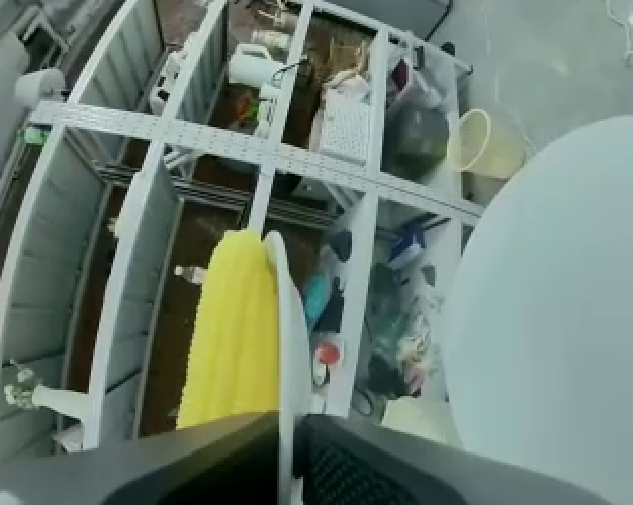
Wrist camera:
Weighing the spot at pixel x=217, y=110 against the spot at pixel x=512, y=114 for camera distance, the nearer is the spot at pixel x=512, y=114.
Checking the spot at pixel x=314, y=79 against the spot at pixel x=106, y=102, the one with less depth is the spot at pixel x=106, y=102.
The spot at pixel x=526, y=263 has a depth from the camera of 1.2 ft.
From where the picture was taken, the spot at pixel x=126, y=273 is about 3.0 ft away.
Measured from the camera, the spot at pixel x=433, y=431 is 2.6 ft away.
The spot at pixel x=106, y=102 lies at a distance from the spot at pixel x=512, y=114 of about 6.3 ft.
